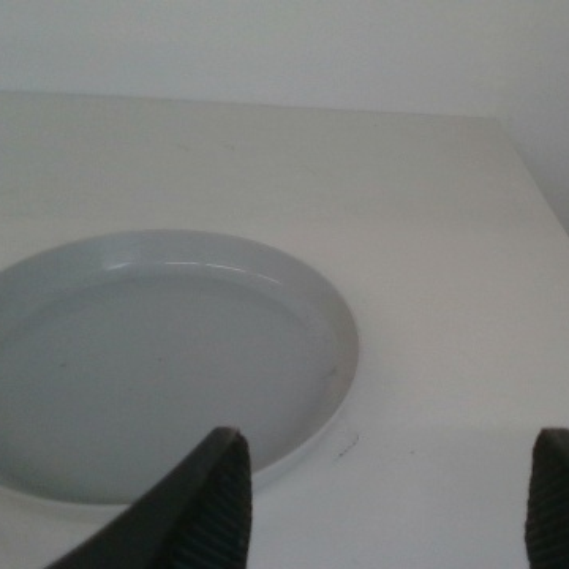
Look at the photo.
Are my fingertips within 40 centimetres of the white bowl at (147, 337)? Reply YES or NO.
YES.
